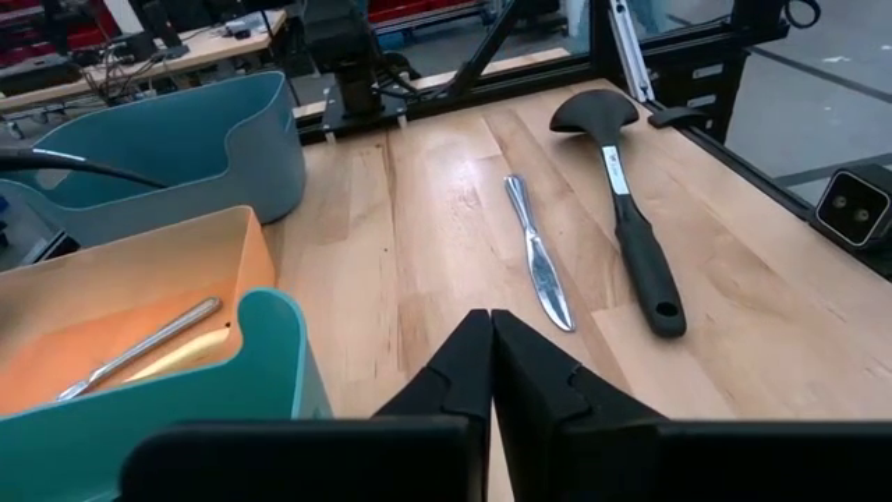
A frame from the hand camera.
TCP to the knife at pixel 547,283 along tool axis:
9 in
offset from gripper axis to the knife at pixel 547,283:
right 3 in; down 4 in
